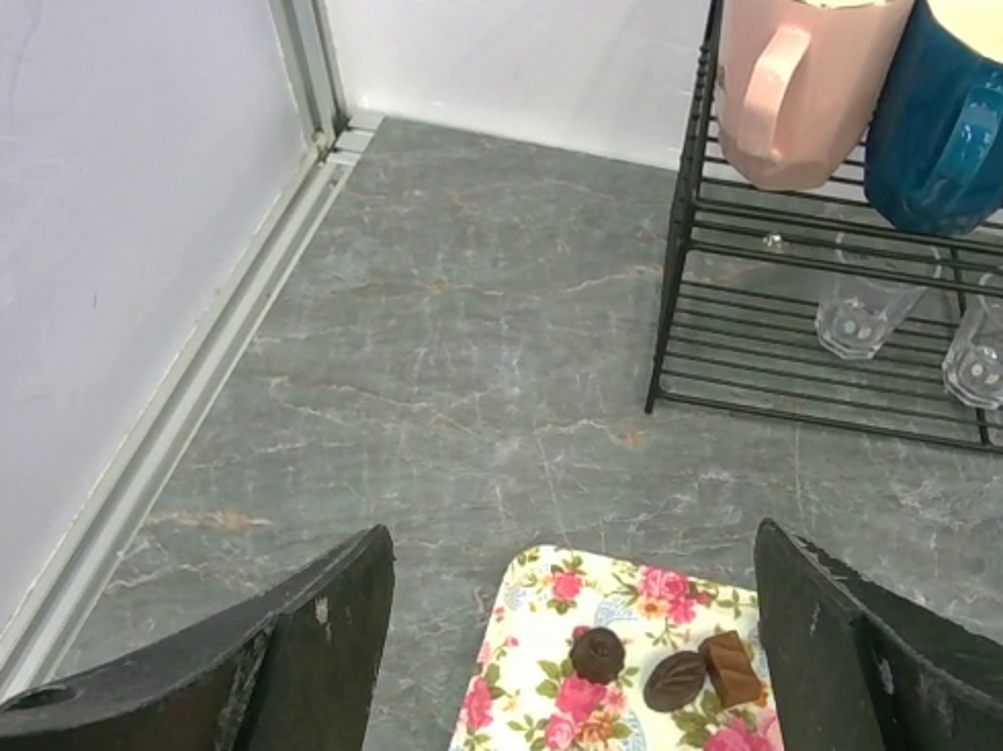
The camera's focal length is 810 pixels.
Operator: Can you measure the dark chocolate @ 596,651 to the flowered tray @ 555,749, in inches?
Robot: 2.0
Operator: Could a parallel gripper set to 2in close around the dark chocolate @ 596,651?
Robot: yes
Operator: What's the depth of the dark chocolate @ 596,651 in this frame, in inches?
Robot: 16.2
